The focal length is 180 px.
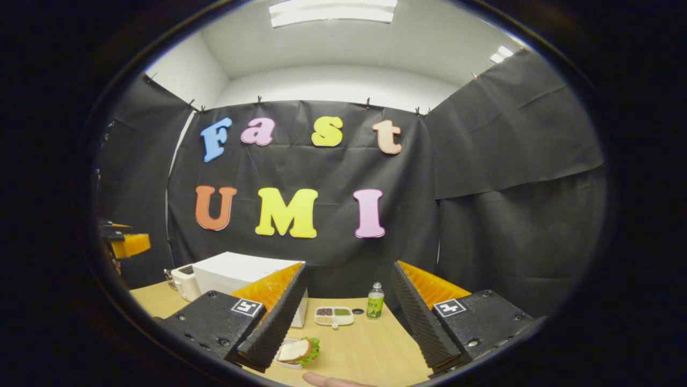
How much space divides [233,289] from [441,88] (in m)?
2.30

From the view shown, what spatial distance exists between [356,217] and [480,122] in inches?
34.95

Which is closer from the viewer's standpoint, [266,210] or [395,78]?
[266,210]

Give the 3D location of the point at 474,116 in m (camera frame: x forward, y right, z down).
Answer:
(0.613, 0.682, -0.483)

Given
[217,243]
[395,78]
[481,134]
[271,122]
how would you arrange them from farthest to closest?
1. [395,78]
2. [271,122]
3. [217,243]
4. [481,134]

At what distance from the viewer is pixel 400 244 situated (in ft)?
2.88

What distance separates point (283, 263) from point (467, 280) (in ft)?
2.91

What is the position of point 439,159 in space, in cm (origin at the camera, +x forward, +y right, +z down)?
(88.4, 55.3, -24.6)

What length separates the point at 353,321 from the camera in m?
0.52

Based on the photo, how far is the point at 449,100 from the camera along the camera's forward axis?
78.3 centimetres

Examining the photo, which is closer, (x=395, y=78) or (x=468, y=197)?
(x=468, y=197)

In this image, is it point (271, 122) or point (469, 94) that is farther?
point (271, 122)

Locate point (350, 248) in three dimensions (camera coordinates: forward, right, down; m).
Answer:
(0.853, 0.022, 0.303)

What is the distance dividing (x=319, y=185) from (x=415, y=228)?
59.1cm

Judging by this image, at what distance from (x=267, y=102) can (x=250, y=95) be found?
0.18 metres

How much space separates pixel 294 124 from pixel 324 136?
0.741 feet

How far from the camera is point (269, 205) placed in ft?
2.91

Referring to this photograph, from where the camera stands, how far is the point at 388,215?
2.934ft

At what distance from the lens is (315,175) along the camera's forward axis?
0.93m

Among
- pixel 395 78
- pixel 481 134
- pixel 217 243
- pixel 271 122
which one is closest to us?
pixel 481 134

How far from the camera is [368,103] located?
105.2cm

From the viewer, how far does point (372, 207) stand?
2.959 ft

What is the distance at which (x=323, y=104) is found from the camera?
101.2 centimetres
